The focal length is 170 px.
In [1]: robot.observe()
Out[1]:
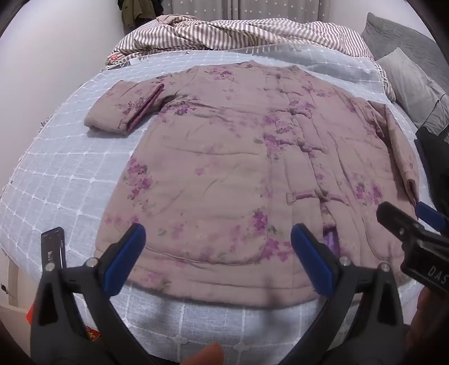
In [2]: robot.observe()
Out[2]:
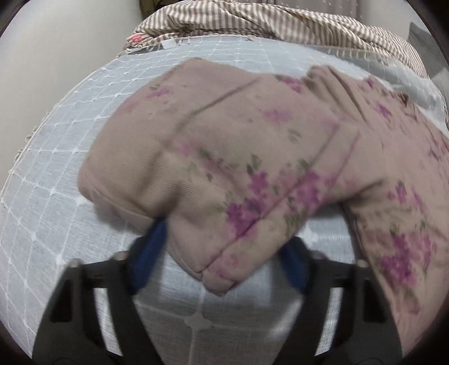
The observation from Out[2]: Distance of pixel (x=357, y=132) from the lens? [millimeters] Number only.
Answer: 104
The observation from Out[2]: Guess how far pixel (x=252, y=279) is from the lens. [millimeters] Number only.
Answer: 89
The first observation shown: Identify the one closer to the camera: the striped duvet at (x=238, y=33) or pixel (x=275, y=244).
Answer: pixel (x=275, y=244)
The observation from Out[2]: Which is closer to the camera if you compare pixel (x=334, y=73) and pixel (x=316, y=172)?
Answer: pixel (x=316, y=172)
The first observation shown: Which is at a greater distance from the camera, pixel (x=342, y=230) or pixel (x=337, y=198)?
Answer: pixel (x=337, y=198)
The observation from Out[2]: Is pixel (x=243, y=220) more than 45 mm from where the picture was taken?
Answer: yes
